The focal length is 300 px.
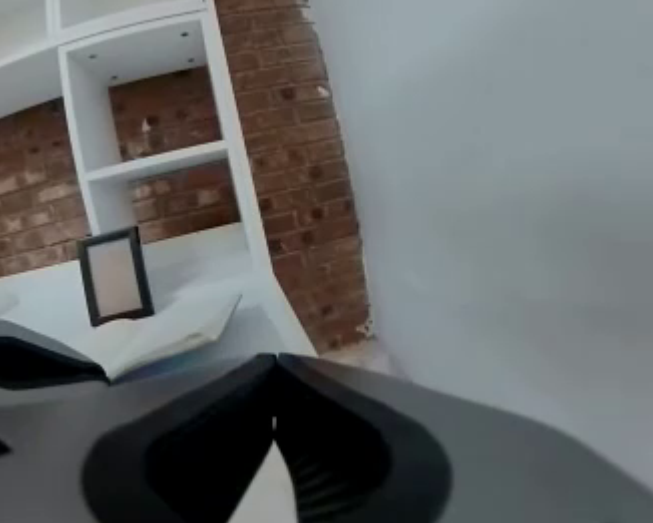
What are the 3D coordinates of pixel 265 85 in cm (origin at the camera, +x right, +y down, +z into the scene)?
(-15.6, -47.6, 71.8)

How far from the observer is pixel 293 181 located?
814mm

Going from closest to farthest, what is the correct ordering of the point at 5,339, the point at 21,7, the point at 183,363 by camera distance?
the point at 5,339 → the point at 183,363 → the point at 21,7

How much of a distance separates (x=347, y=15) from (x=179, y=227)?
0.682m

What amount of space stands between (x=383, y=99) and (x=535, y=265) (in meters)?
0.418

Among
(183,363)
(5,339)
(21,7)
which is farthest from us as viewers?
(21,7)

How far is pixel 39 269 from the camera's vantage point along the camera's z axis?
1.916 ft

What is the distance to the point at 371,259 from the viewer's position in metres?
0.881

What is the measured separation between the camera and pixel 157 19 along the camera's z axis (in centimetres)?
36.4

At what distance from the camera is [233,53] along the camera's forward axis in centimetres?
66.7

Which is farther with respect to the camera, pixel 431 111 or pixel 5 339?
pixel 431 111

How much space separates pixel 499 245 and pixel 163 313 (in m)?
0.522

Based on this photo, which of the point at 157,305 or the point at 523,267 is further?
the point at 157,305

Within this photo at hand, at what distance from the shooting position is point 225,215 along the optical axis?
2.539ft

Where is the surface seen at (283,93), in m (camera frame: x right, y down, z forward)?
(-0.108, -0.459, 0.739)

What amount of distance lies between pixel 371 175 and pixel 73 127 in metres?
0.647

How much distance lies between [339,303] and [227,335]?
2.009ft

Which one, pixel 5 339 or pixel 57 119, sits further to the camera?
pixel 57 119

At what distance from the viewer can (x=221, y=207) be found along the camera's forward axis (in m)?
0.765

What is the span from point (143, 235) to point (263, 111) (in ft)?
1.560

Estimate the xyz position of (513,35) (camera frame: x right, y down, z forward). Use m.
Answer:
(0.232, -0.249, 0.273)

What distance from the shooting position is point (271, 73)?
2.341ft

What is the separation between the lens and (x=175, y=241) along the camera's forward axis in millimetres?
694
